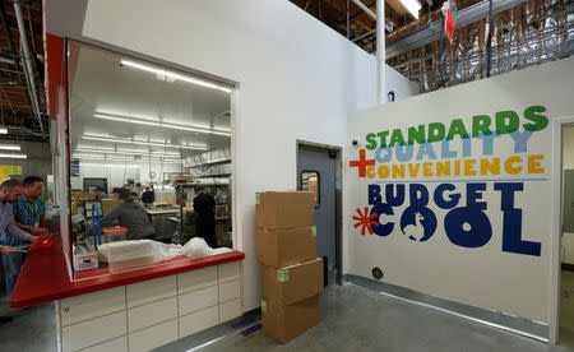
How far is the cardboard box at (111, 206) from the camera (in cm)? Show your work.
Edges: (101, 202), (119, 202)
Actual size ~ 30.3 cm
Size in the image = 119 - 101 = 18 px
Focal length ~ 250 px
Depth = focal length * actual size / size in the image = 250 * 30.3 / 18 = 420.8 cm
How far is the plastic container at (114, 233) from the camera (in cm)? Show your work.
Edges: (102, 235), (126, 232)
Actual size ~ 33.2 cm
Size in the image = sqrt((126 - 102)**2 + (235 - 232)**2) = 24 px
Depth = focal length * actual size / size in the image = 250 * 33.2 / 24 = 345.8 cm
